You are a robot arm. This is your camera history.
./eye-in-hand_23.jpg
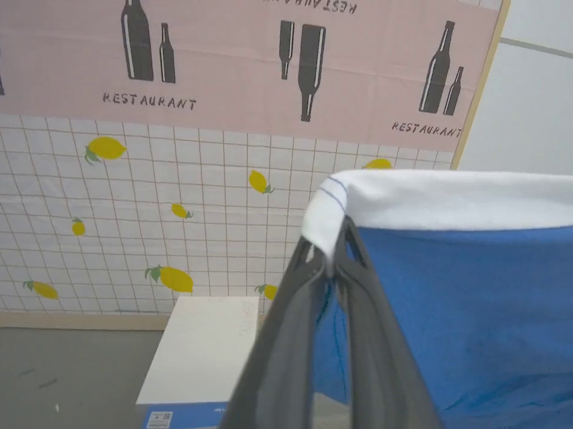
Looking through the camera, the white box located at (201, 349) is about 71 centimetres away.
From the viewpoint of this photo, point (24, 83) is 56 centimetres away.
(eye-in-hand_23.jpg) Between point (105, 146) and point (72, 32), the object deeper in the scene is point (105, 146).
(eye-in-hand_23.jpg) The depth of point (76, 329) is 89 centimetres.
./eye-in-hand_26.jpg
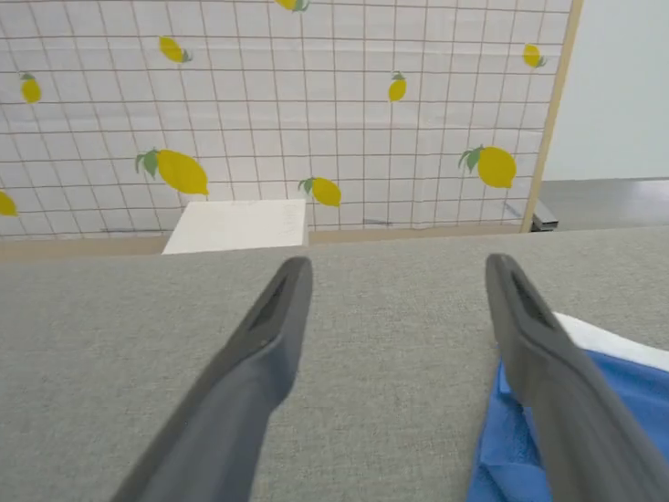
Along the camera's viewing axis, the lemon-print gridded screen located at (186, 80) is 73 centimetres out.
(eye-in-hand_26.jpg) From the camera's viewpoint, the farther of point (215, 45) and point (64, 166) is point (64, 166).
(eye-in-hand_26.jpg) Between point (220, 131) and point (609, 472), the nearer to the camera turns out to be point (609, 472).
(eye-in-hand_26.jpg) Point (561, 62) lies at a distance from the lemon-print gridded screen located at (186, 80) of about 63 centimetres.
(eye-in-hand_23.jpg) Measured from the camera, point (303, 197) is 70 centimetres away.
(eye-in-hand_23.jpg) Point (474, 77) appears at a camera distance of 58 centimetres.
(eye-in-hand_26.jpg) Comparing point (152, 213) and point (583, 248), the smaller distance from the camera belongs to point (583, 248).
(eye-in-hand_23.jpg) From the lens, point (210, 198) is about 69 centimetres away.
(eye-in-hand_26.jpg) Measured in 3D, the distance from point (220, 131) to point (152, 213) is 22 centimetres.
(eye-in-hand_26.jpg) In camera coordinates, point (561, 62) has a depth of 72 centimetres.
